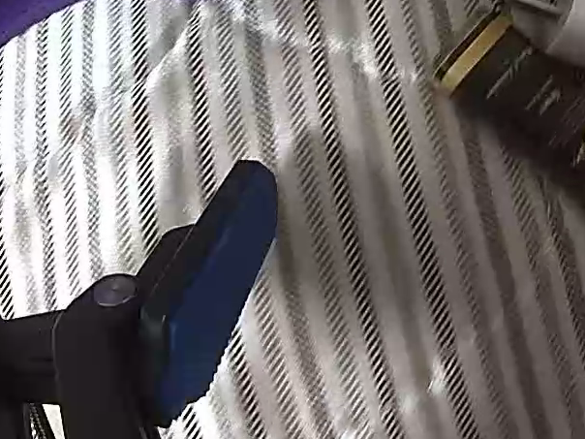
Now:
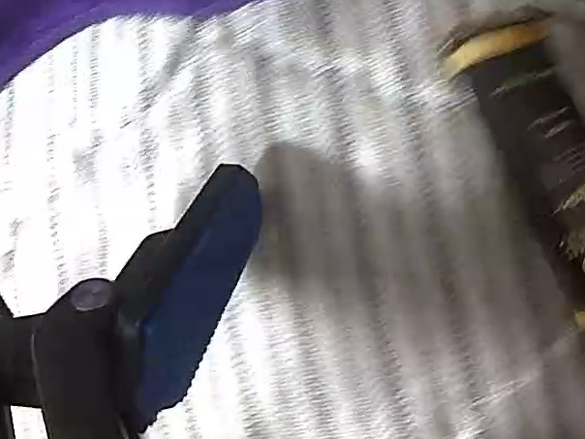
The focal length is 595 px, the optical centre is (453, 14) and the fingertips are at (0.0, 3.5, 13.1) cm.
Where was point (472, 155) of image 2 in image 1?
[444, 126]
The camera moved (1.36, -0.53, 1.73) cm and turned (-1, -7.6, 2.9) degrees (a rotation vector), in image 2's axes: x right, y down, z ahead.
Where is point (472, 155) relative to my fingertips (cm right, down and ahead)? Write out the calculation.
Same point in image 1: (444, 126)
Lens distortion: small
Without the rotation = (444, 126) rotated by (1, 7.6, -2.9) degrees = (529, 114)
Disparity in x = 529 − 472 = 57 px
Pixels from centre = 529 − 453 = 76 px
Depth = (focal length × move right − pixels from centre × move ahead) / disparity = (595 × 1.36 − 76 × 1.73) / 57 = (809.2 − 131.48) / 57 = 677.72 / 57 = 11.9 cm
Right of the camera = (x − centre x) × depth / focal length = (472 − 453) × 11.9 / 595 = 0.4 cm
Down from the camera = (y − centre y) × depth / focal length = (155 − 14) × 11.9 / 595 = 2.8 cm
From the fingertips = (right, down, depth) − fingertips = (0.4, 2.8, 11.9) − (0.0, 3.5, 13.1) = (0.4, -0.7, -1.2) cm
Between the fingers? yes
